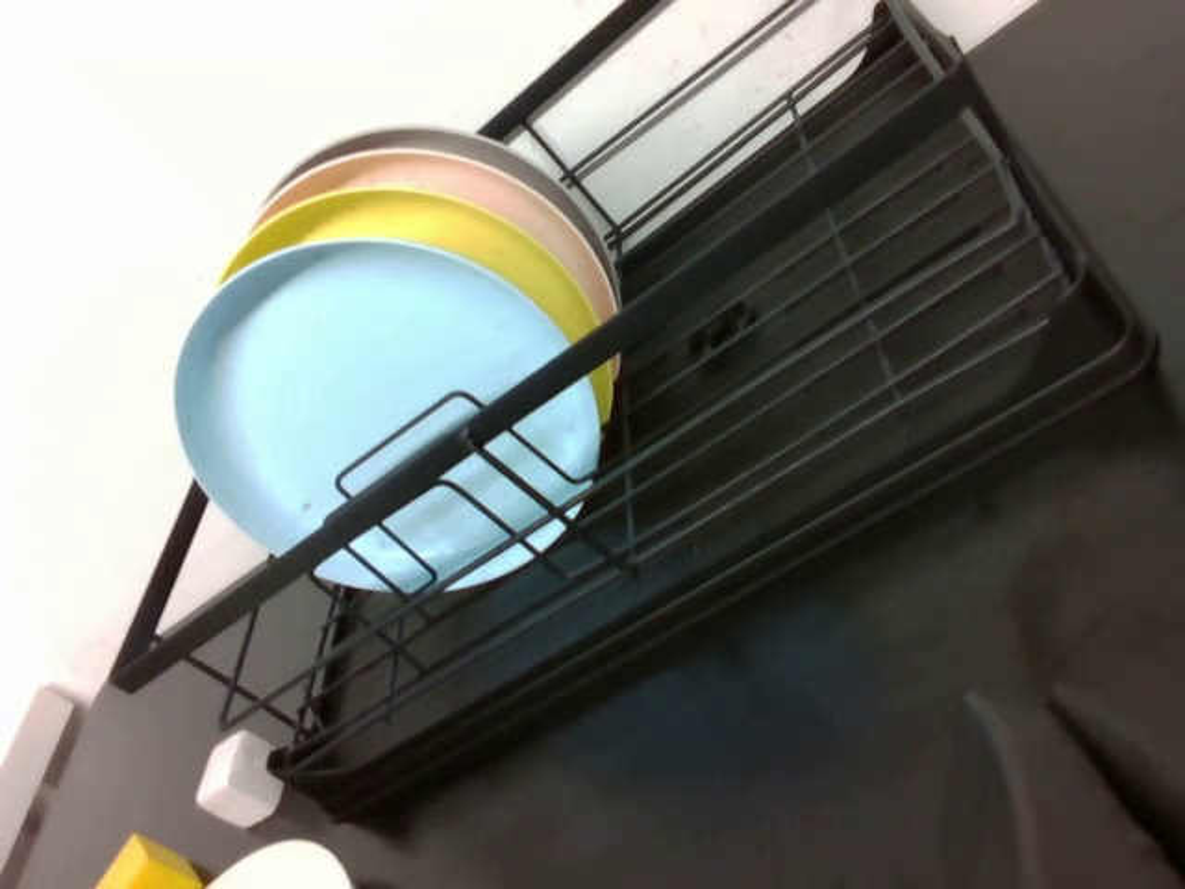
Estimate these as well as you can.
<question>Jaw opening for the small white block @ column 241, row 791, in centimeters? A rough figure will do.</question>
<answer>4 cm.</answer>
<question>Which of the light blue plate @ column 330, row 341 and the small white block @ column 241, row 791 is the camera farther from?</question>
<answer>The small white block.</answer>
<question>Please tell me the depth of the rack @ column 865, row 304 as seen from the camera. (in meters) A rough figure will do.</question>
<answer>0.52 m.</answer>
